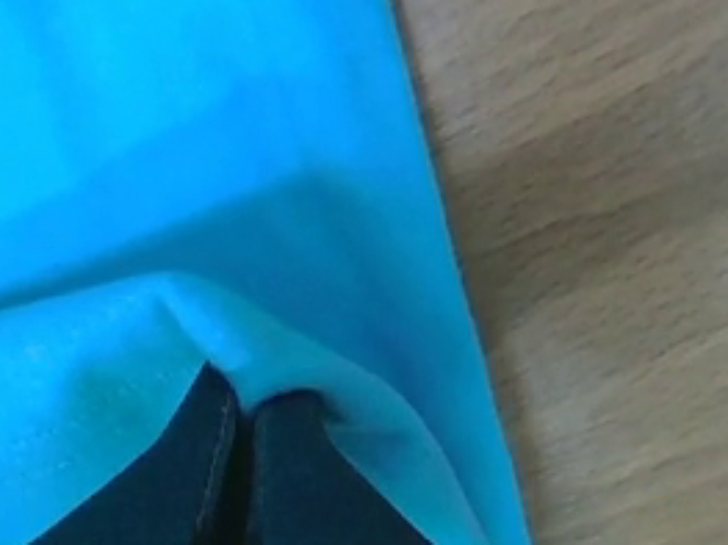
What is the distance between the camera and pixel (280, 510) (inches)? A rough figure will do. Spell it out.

four inches

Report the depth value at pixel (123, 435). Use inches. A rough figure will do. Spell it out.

seven inches

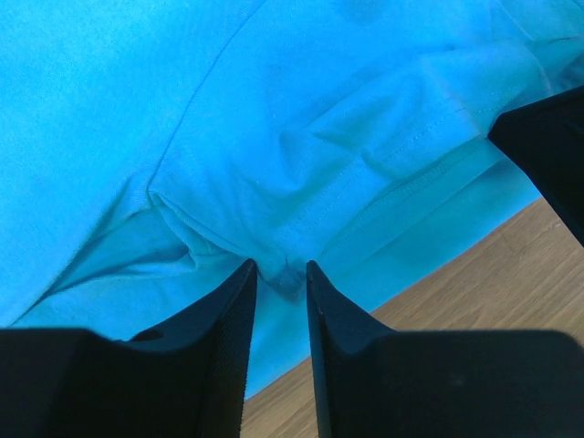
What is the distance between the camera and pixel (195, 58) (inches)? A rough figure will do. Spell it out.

five inches

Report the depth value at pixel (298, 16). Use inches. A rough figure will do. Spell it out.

six inches

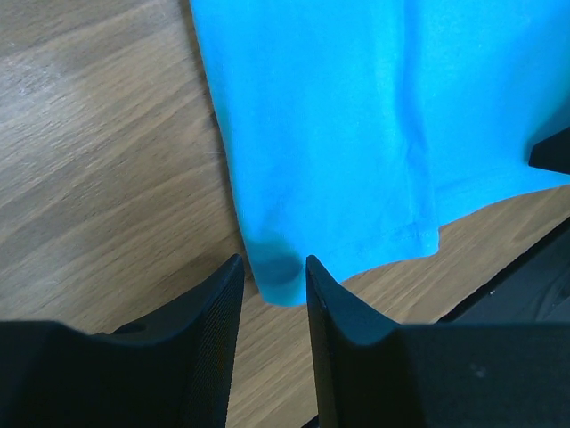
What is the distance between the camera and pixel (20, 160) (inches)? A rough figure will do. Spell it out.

five inches

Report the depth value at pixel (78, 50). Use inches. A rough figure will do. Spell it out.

five inches

